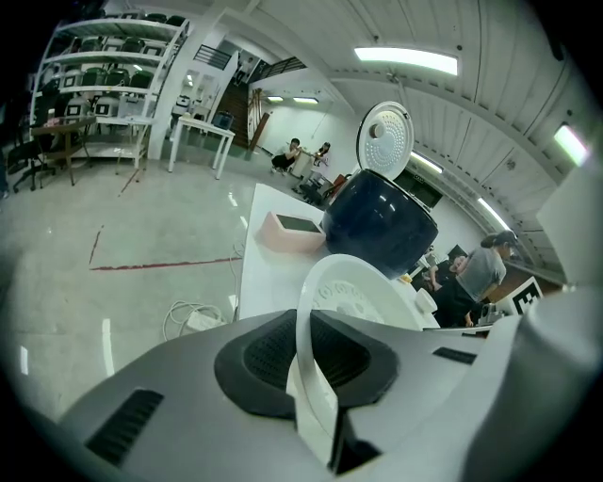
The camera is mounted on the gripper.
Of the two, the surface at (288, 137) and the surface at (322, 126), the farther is the surface at (288, 137).
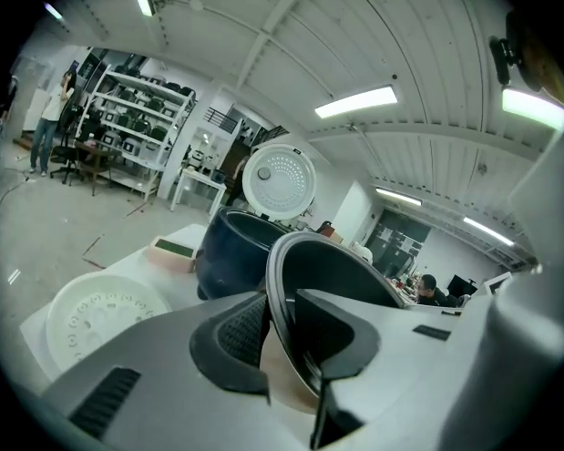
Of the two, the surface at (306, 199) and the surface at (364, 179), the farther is the surface at (364, 179).
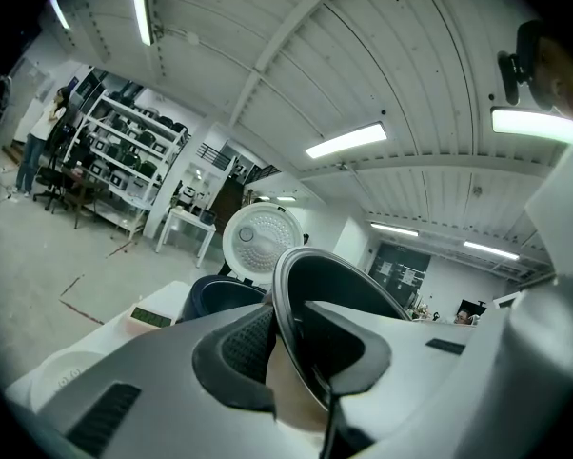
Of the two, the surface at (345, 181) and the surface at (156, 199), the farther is the surface at (345, 181).
